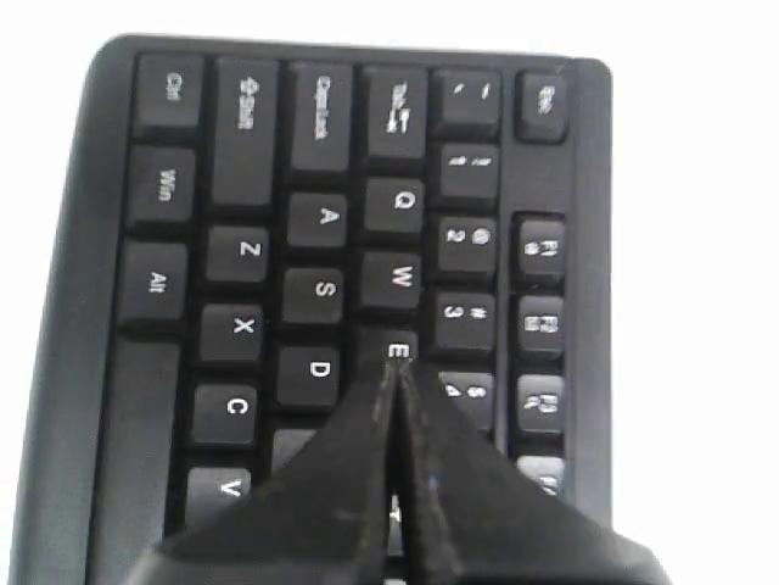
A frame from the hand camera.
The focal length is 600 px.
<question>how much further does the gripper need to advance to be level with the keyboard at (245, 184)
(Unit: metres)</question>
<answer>0.047m</answer>
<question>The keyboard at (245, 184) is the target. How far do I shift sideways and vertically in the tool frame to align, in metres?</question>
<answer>left: 0.037m and up: 0.041m</answer>
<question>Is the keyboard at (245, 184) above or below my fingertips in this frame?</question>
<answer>above</answer>
